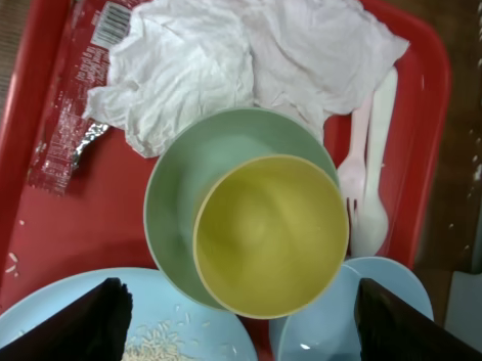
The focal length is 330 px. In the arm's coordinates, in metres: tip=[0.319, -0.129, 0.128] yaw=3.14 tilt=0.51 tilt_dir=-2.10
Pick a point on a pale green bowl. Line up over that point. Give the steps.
Pale green bowl: at (244, 134)
Spot straight below the gripper: (205, 247)
Error right in the image ~ 0.035 m
Error up in the image ~ 0.060 m
Image right, in the arm's axes = (cos(yaw), sin(yaw)) = (cos(3.14), sin(3.14)) = (-1.000, 0.002)
Image up, in the arm's axes = (-sin(yaw), cos(yaw)) = (-0.002, -1.000)
Move = error right * image right + error up * image up = 0.035 * (-1.000, 0.002) + 0.060 * (-0.002, -1.000) = (-0.035, -0.060) m
Goal = tip + move = (0.319, -0.129) + (-0.035, -0.060) = (0.284, -0.189) m
Distance to move = sqrt((-0.035)**2 + (-0.060)**2) = 0.069 m
Lined up before moving (within 0.02 m)? 0.069 >= 0.02, so no
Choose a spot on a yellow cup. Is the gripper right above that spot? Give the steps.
Yellow cup: at (270, 233)
Spot straight below the gripper: (205, 247)
Error right in the image ~ 0.055 m
Error up in the image ~ -0.007 m, ignoring height (the point only appears above the landing spot because of the viewpoint)
Image right, in the arm's axes = (cos(yaw), sin(yaw)) = (cos(3.14), sin(3.14)) = (-1.000, 0.002)
Image up, in the arm's axes = (-sin(yaw), cos(yaw)) = (-0.002, -1.000)
Move = error right * image right + error up * image up = 0.055 * (-1.000, 0.002) + (-0.007) * (-0.002, -1.000) = (-0.055, 0.007) m
Goal = tip + move = (0.319, -0.129) + (-0.055, 0.007) = (0.264, -0.122) m
Distance to move = sqrt((-0.055)**2 + 0.007**2) = 0.055 m
Lined up (within 0.02 m)? 0.055 >= 0.02, so no
